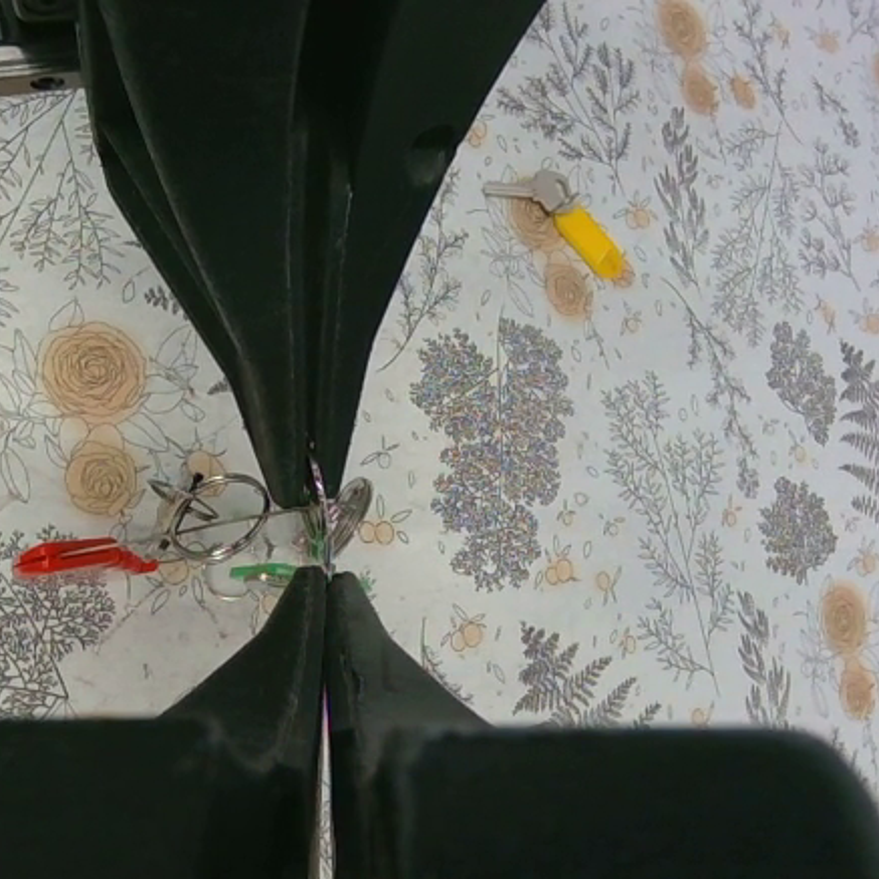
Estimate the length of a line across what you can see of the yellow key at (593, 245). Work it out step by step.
True size ≈ 4.5 cm
Edges: (563, 211), (619, 274)
Size in pixels = √((619 − 563)² + (274 − 211)²) = 84 px
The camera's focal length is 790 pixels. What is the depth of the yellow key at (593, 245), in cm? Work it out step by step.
Distance = focal length × true size / size in pixels = 790 × 4.5 / 84 = 42.3 cm
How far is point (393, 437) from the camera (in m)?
0.344
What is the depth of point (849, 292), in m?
0.487
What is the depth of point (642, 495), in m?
0.396
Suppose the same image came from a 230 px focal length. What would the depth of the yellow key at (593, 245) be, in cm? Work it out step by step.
Distance = focal length × true size / size in pixels = 230 × 4.5 / 84 = 12.3 cm
